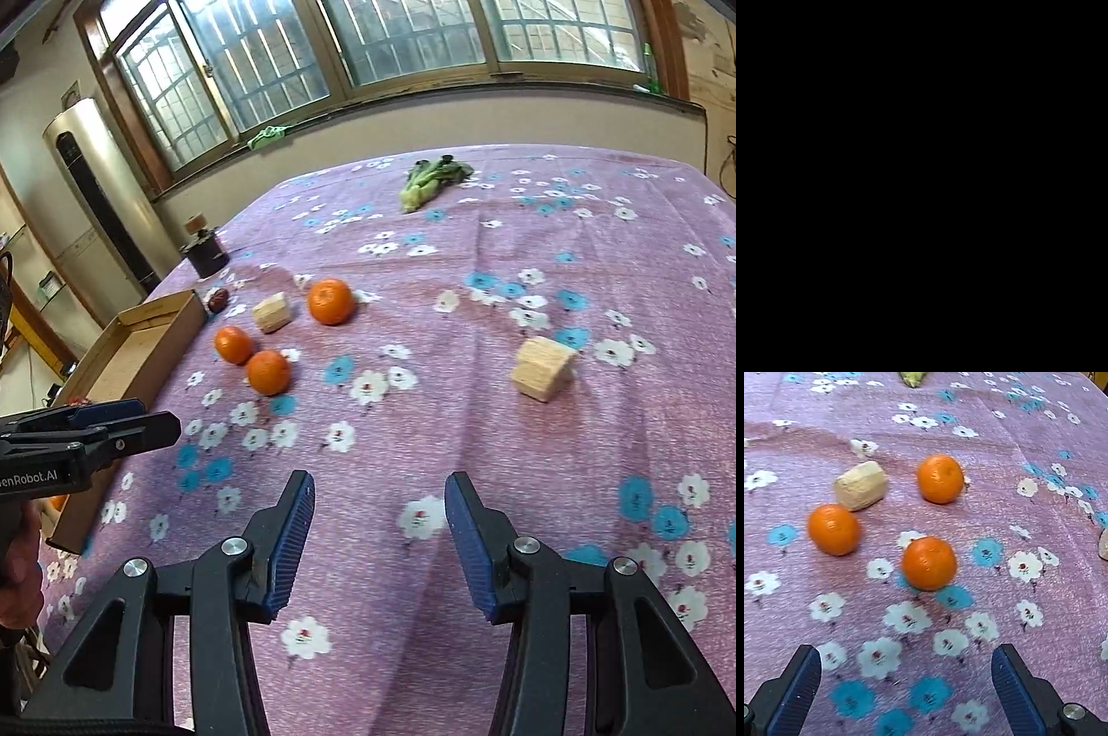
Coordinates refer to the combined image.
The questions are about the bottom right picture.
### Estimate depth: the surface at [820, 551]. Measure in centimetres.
19.3 cm

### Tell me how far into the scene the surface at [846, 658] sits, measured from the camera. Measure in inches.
6.2 in

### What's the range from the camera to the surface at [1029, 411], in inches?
15.2 in

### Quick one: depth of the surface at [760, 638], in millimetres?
152 mm

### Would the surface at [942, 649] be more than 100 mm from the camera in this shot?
Yes

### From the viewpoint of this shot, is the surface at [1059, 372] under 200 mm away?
No

